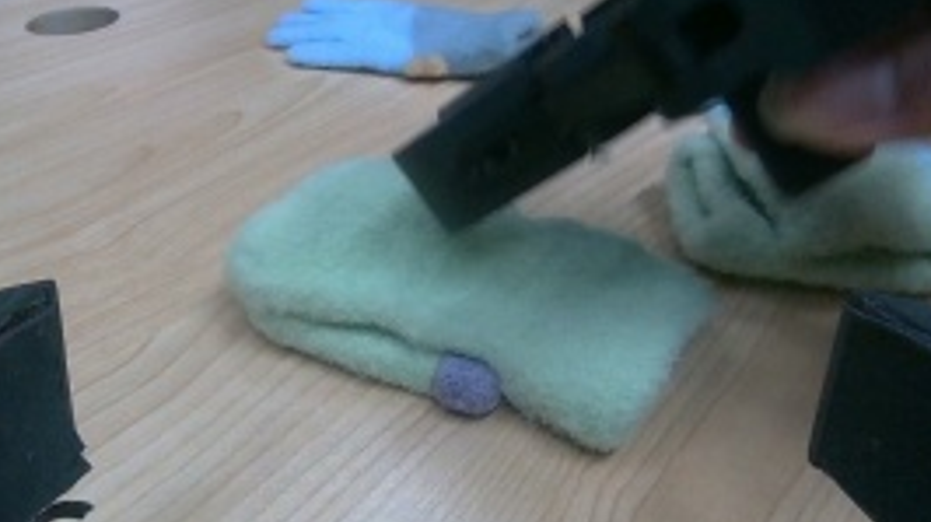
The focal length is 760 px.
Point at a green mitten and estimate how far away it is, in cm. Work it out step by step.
Position in the image: (526, 310)
Opposite edges: (248, 226), (669, 369)
Apparent size = √((669 - 248)² + (369 - 226)²) = 445 px
Physical size ≈ 10.5 cm
Distance = focal length · physical size / apparent size = 760 · 10.5 / 445 = 17.9 cm
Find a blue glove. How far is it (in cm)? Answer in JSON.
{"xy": [348, 33], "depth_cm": 36.3}
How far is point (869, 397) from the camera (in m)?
0.076
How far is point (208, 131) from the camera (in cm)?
29.9
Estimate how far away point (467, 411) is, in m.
0.176
